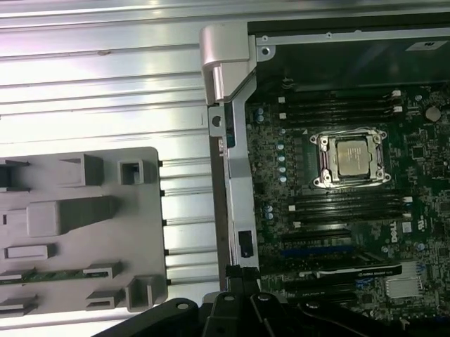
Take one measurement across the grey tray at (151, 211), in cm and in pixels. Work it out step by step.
Real span ≈ 20.6 cm
Edges: (76, 152), (84, 310)
Span in pixels = √((84 - 76)² + (310 - 152)²) = 158 px
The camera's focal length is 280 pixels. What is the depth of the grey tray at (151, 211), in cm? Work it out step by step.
Distance = focal length · real span / span in pixels = 280 · 20.6 / 158 = 36.5 cm
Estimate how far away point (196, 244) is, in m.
0.372
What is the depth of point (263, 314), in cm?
10.4
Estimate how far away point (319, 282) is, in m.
0.353
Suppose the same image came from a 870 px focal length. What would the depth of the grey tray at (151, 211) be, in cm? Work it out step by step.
Distance = focal length · real span / span in pixels = 870 · 20.6 / 158 = 113.4 cm
